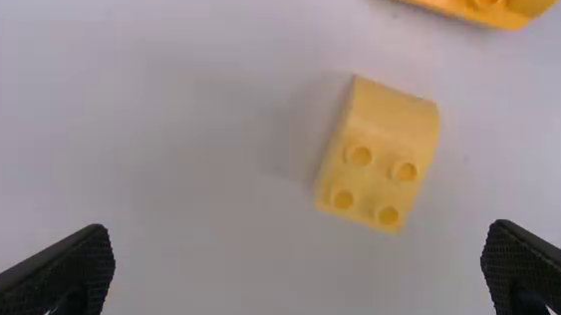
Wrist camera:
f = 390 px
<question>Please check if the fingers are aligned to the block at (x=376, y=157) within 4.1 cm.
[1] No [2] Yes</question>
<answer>[2]</answer>
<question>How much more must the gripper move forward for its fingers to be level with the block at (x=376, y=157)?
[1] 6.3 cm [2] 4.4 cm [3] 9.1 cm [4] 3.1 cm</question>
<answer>[2]</answer>
